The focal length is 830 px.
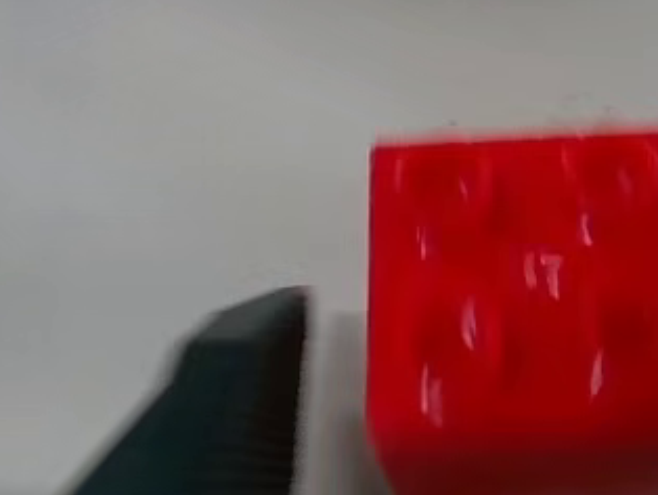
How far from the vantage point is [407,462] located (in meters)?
0.082

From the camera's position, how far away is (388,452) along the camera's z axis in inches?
3.18

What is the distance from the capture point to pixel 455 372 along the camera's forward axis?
79mm

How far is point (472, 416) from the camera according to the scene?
78 mm

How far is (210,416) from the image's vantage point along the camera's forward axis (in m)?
0.074

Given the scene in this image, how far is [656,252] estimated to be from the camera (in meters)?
0.082

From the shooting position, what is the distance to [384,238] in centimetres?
8.9

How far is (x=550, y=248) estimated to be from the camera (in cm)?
8.4

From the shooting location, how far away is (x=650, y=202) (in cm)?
8.5
